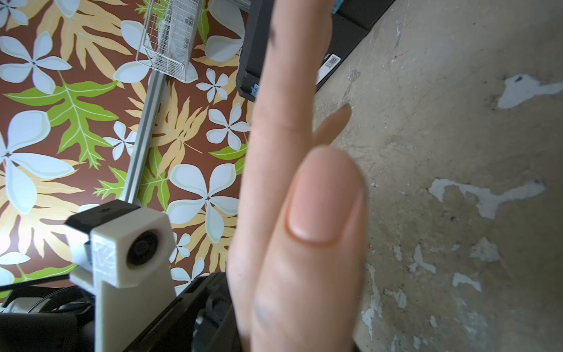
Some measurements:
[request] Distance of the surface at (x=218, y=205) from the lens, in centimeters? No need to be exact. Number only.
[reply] 68
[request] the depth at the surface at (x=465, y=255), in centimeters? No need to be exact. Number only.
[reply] 13
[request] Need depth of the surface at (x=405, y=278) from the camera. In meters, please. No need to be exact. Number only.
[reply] 0.17
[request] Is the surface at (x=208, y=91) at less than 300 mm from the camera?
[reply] no
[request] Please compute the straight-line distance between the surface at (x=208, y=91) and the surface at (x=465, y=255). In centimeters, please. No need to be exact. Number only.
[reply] 69
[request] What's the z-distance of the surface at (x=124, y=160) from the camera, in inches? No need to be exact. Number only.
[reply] 24
